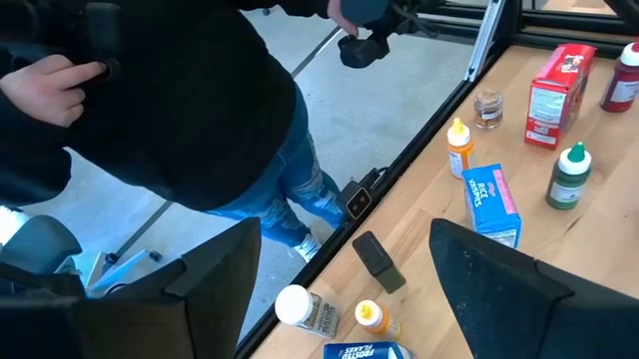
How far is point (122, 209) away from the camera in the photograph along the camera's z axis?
92.54 inches

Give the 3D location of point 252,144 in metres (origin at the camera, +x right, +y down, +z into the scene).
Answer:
(-0.123, -0.063, 0.607)

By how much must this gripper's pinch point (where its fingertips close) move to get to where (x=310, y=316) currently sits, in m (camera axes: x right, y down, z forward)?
(-0.020, 0.147, 0.278)

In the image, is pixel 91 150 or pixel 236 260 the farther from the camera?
pixel 91 150

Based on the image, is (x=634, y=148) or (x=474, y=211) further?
(x=634, y=148)

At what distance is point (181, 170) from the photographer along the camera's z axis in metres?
0.540

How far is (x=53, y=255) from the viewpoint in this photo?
4.580ft

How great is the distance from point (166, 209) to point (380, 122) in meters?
1.481

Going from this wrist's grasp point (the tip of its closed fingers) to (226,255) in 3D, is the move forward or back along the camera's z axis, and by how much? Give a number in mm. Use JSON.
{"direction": "back", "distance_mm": 32}

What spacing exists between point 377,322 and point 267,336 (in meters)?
0.221

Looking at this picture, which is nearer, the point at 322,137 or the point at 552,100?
the point at 552,100

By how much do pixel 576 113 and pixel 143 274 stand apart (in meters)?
2.078

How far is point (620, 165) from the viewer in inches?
16.48

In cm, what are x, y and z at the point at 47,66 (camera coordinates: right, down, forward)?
(-29.8, -12.3, 35.5)

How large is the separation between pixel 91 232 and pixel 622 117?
9.355ft

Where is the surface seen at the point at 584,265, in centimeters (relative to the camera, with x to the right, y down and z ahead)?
(31.3, 10.3, 37.7)

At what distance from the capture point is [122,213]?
2317mm

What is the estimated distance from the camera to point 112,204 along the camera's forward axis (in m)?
2.444

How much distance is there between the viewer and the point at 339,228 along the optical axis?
0.534m

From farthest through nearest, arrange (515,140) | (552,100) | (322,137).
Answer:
1. (322,137)
2. (515,140)
3. (552,100)

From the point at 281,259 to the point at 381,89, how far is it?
1.147 metres

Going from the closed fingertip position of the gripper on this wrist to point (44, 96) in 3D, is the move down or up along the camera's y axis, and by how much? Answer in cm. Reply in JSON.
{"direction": "up", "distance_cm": 10.9}

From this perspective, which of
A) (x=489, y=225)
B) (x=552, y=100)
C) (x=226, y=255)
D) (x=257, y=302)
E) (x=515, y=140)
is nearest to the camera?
(x=226, y=255)

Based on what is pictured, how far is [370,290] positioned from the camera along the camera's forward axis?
463 mm

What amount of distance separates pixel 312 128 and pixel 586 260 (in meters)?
1.722

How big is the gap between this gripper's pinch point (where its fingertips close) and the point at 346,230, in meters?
0.425

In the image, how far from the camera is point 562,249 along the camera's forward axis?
394mm
